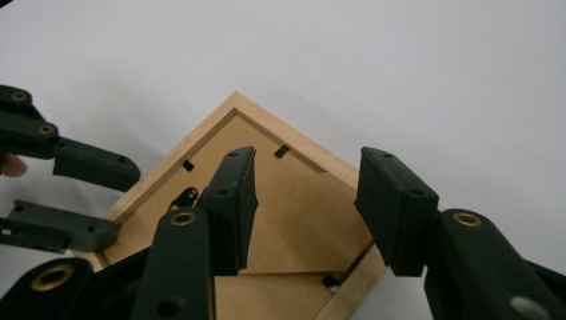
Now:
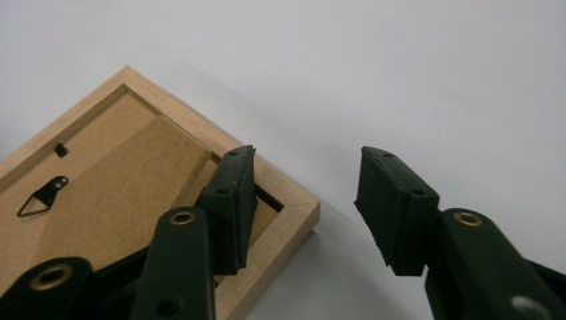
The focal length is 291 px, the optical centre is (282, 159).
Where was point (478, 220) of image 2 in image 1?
on the gripper
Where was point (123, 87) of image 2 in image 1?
[233, 110]
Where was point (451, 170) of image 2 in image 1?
[548, 181]
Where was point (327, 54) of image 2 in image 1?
[407, 69]
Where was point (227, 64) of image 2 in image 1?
[312, 83]
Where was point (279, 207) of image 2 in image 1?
hidden
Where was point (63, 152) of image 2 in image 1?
[190, 167]
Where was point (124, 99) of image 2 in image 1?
[234, 120]
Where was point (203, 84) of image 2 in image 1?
[291, 102]
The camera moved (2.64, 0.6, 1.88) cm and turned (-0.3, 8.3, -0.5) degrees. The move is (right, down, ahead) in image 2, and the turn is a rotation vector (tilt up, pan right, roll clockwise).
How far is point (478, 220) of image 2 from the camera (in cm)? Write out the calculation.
In image 1: it moves with the camera, so can't triangulate
Depth ~ 6.5 cm
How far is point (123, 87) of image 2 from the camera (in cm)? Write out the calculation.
In image 1: (233, 110)
Lens distortion: small
Corrected for the turn = (233, 110) rotated by (0.3, -8.3, 0.5) degrees = (189, 106)
Shift in x = 189 - 123 = 66 px
Pixels from centre = 189 - 282 = -93 px
Depth = (focal length * move right - pixels from centre * move ahead) / shift = (291 * 2.64 - (-93) * 1.88) / 66 = (768.24 - (-174.84)) / 66 = 943.08 / 66 = 14.3 cm
